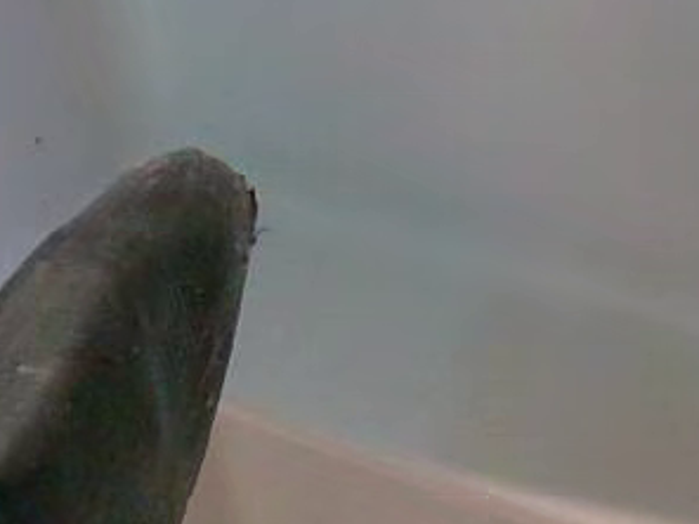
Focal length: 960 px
How far off is pixel 123,138 from whoever took this picture? [inches] Tell me briefly.
The image puts pixel 123,138 at a depth of 10.7 inches.
What's the depth of pixel 168,447 in this frame? [inches] Tell me briefly.
In camera coordinates, pixel 168,447 has a depth of 3.2 inches.
How far are pixel 123,138 and pixel 131,305 from each other? [inches] Tell me briefly.
Between pixel 123,138 and pixel 131,305, the distance is 8.2 inches.
